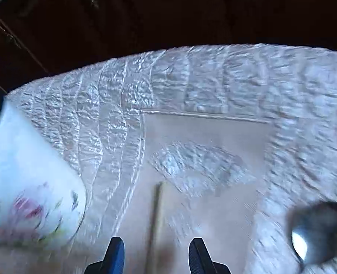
Prompt: Does the spoon at x=316, y=236 appear closer to the camera than the spot at x=166, y=74 in this picture?
[A] Yes [B] No
Response: A

Prompt: Range to the quilted cloth at x=334, y=110?
[A] 58 mm [B] 124 mm
Response: B

Prompt: So is the spot at x=12, y=176 further from the camera than 53 mm, would you say?
[A] No [B] Yes
Response: B

Prompt: need distance the quilted cloth at x=334, y=110 to the spoon at x=316, y=236
[A] 143 mm [B] 430 mm [C] 83 mm [D] 248 mm
Response: C

Prompt: Tell me how much more distant the spot at x=129, y=268 is than the spot at x=18, y=192.
[A] 56 mm [B] 30 mm [C] 17 mm [D] 102 mm
Response: B

Prompt: The spot at x=142, y=86 — depth?
[A] 186 mm [B] 106 mm
Response: A

Prompt: Which is closer to where the photo was taken from, the spot at x=257, y=180 or the spot at x=152, y=176?
[A] the spot at x=152, y=176 [B] the spot at x=257, y=180
Response: B

Prompt: How long would a straight line from the spot at x=142, y=86 to the spot at x=166, y=74 be?
[A] 37 mm [B] 22 mm
Response: B

